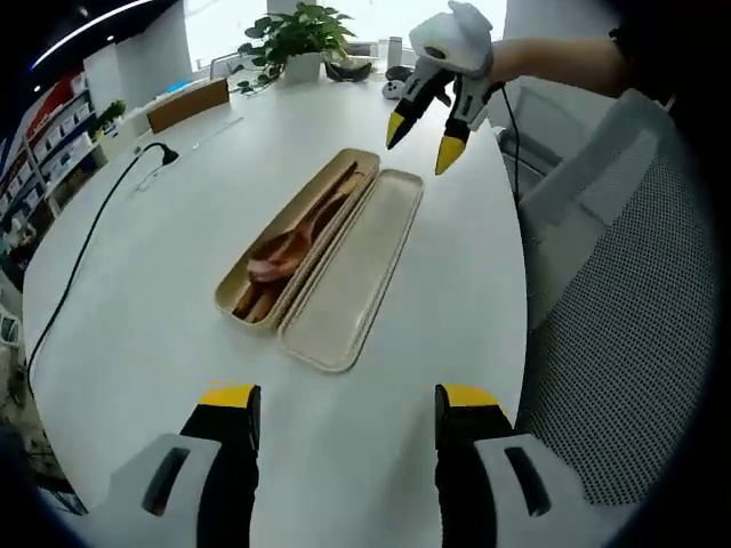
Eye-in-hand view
**Question:** What is the depth value of the spot at pixel <532, 414>? (Unit: mm)
**Answer:** 132 millimeters

**Question:** Compute the depth of the spot at pixel <163, 170> in camera coordinates. (Unit: mm)
**Answer:** 316 millimeters

**Question:** How much greater is the camera distance to the spot at pixel <384, 239> than to the spot at pixel <173, 351>? (Unit: mm)
**Answer:** 70 millimeters

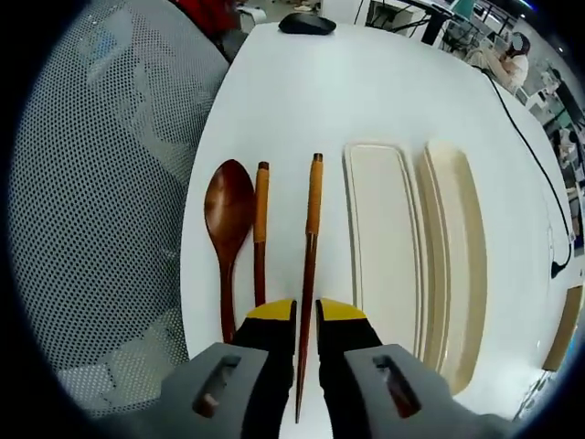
**Question:** What is the depth value of the spot at pixel <270, 130>? (Unit: mm)
**Answer:** 159 millimeters

**Question:** Compute the depth of the spot at pixel <275, 204> in camera coordinates. (Unit: mm)
**Answer:** 141 millimeters

